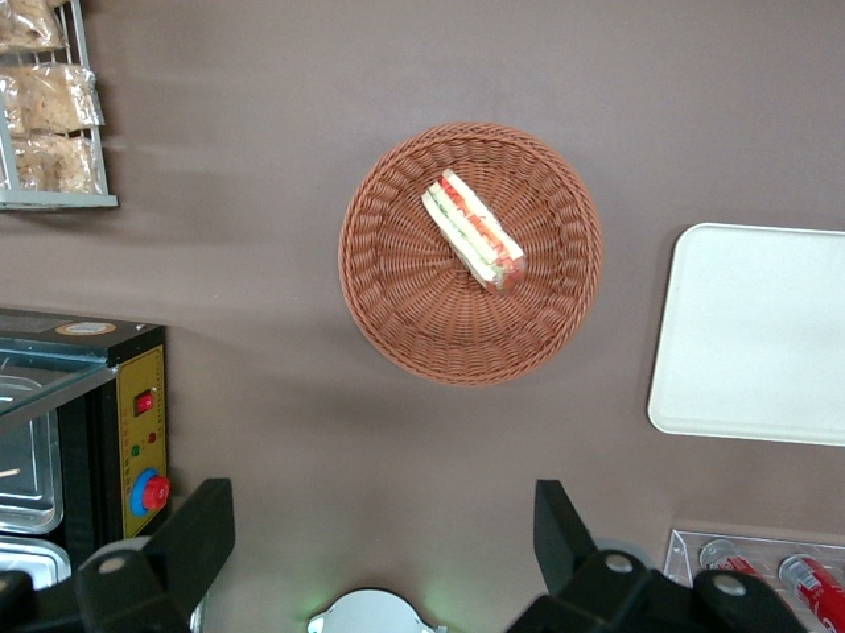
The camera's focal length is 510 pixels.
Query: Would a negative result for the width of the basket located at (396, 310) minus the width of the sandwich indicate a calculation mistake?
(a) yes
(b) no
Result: (a)
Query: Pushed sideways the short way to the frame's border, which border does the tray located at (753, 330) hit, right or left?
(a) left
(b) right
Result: (b)
